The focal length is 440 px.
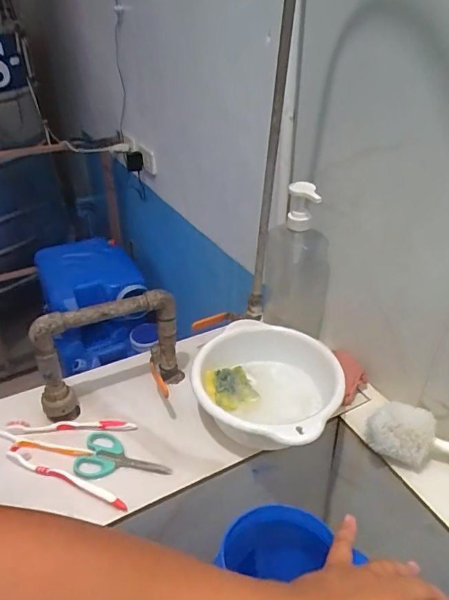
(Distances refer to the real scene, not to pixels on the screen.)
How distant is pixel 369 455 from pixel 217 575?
364mm

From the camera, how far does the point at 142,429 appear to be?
62.1cm

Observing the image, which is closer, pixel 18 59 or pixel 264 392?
pixel 264 392

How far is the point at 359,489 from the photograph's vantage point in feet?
2.04

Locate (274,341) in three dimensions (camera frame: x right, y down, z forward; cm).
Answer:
(7.8, 6.4, 68.8)

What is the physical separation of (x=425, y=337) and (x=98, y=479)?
47.3 centimetres

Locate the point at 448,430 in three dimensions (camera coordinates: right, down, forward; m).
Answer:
(0.293, 0.170, 0.580)

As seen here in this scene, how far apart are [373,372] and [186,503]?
0.35 metres

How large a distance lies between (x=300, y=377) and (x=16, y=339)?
5.089ft

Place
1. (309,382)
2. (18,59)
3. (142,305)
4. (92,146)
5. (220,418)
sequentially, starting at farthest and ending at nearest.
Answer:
(18,59)
(92,146)
(309,382)
(142,305)
(220,418)

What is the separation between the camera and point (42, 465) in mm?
571

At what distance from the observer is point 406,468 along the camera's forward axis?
56.6cm

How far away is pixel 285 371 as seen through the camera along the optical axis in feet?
2.25

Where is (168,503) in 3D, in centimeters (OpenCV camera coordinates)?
(-6.9, 25.2, 54.8)

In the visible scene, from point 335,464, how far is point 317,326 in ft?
0.73

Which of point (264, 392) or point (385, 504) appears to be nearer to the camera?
point (385, 504)

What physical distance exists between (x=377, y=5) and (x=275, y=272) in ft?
1.24

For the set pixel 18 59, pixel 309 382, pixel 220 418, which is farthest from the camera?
pixel 18 59

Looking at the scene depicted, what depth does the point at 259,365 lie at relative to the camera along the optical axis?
69.3 cm

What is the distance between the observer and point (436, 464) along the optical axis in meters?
0.58

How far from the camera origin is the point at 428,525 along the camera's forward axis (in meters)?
0.54

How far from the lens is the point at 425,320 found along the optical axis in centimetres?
61.6

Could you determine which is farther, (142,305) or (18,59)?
(18,59)
